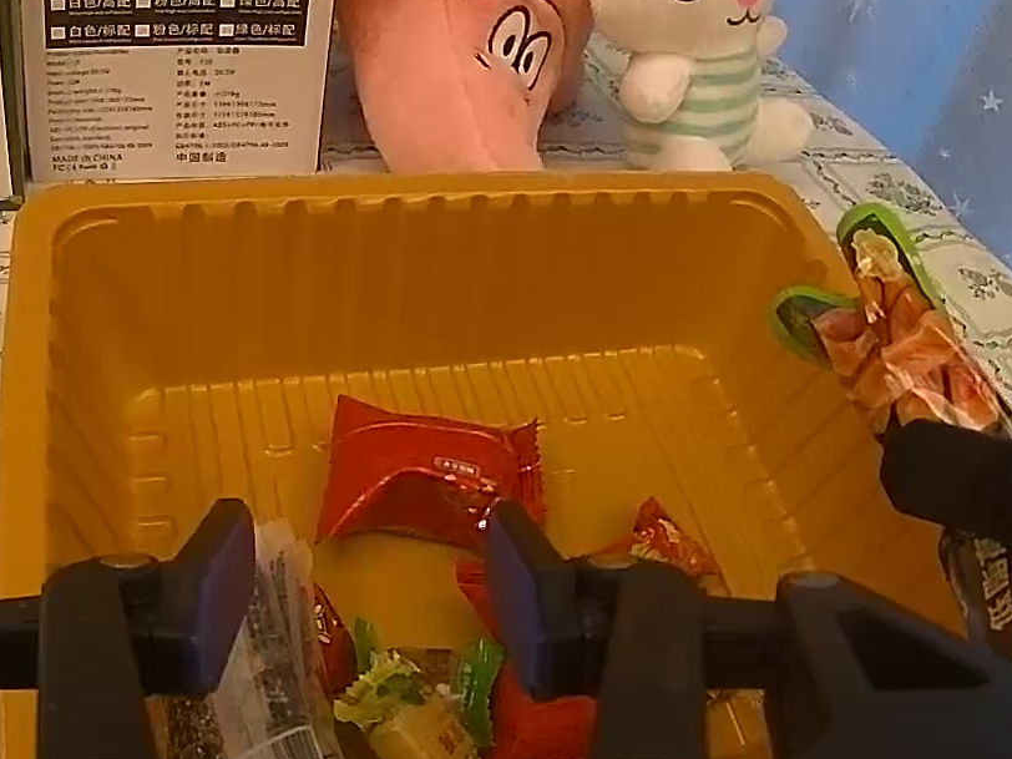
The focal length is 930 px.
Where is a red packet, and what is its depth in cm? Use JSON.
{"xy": [430, 486], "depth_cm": 25.5}
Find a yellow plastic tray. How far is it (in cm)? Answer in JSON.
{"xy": [399, 231], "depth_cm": 29.5}
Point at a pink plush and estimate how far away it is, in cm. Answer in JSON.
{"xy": [461, 6], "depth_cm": 39.9}
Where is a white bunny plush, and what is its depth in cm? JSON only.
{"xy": [698, 6], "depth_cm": 38.7}
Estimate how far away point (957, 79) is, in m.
0.708
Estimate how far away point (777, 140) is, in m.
0.451
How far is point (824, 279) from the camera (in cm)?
29.6
